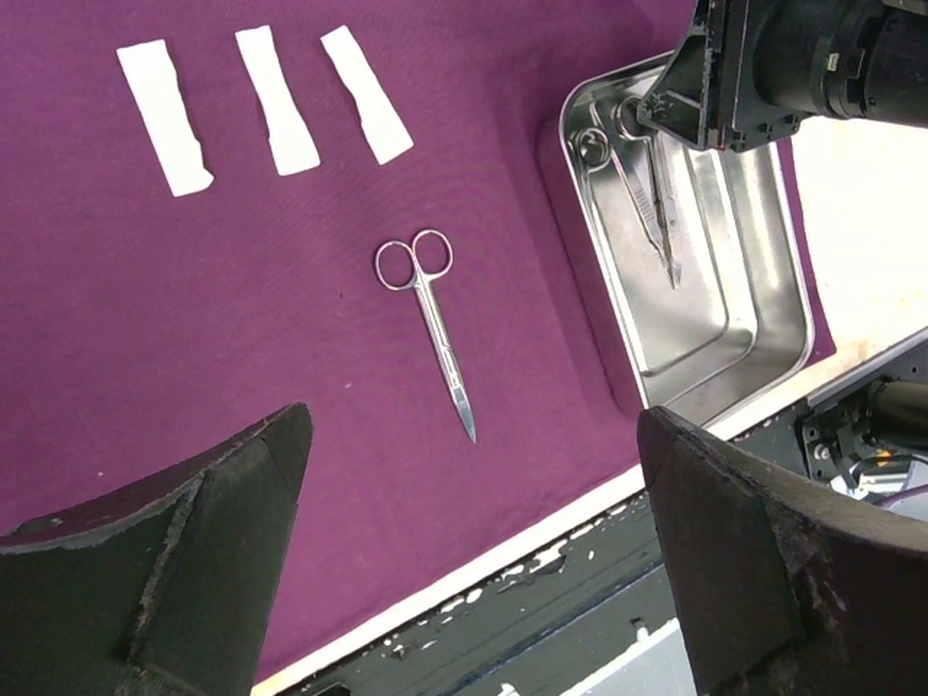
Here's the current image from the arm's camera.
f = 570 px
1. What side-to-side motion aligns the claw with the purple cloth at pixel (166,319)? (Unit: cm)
16 centimetres to the left.
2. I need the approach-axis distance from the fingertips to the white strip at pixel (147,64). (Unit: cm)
20 centimetres.
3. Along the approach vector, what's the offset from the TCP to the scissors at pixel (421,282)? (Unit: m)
0.17 metres.
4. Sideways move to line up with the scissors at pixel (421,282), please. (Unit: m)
0.03 metres to the left.
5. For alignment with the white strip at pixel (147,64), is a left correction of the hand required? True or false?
True.
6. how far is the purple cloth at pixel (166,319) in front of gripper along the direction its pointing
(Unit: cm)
12 centimetres.
